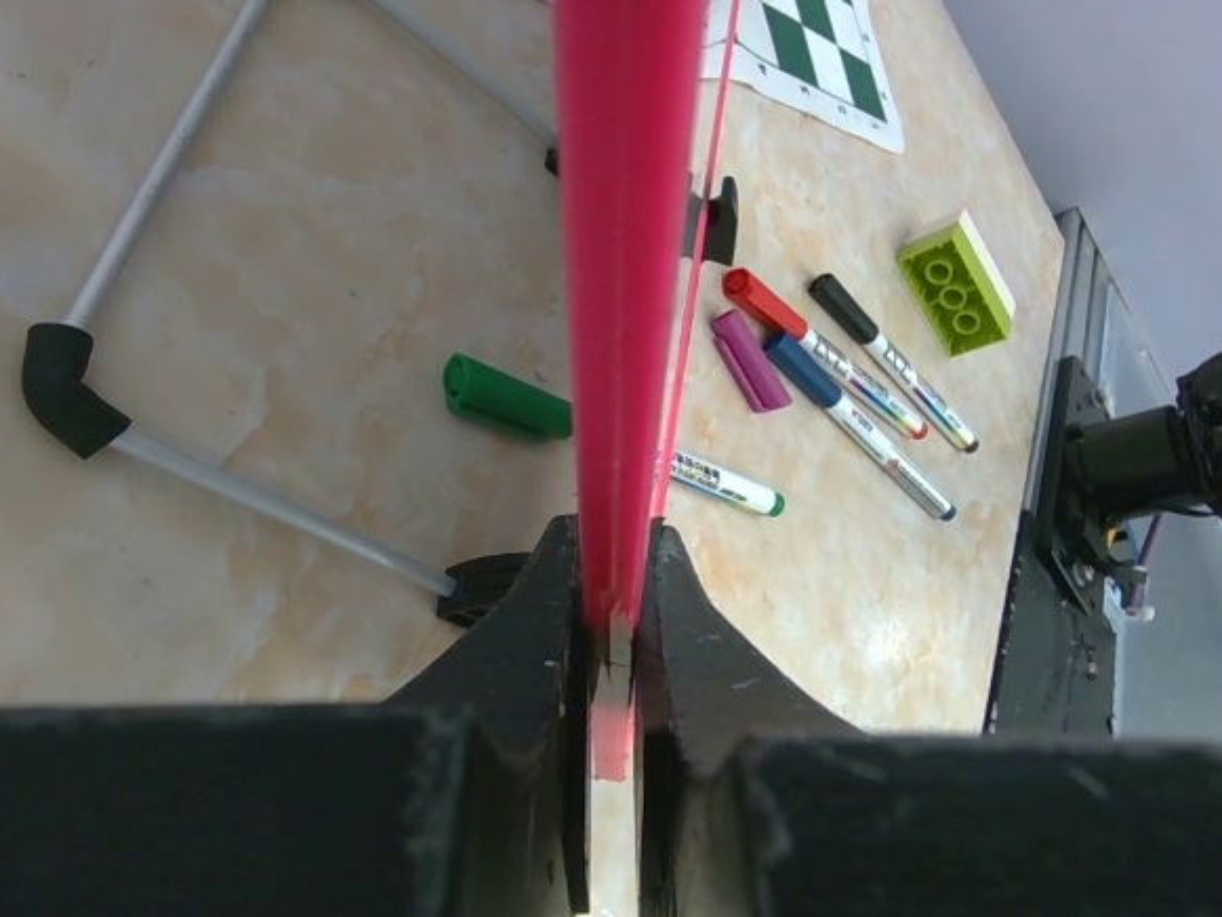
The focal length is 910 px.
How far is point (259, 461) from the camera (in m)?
0.198
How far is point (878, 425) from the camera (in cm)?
40.6
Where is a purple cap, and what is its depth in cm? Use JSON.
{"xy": [741, 352], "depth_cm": 33.7}
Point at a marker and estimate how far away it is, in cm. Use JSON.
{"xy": [747, 293], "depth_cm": 34.6}
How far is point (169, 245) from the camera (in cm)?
19.6
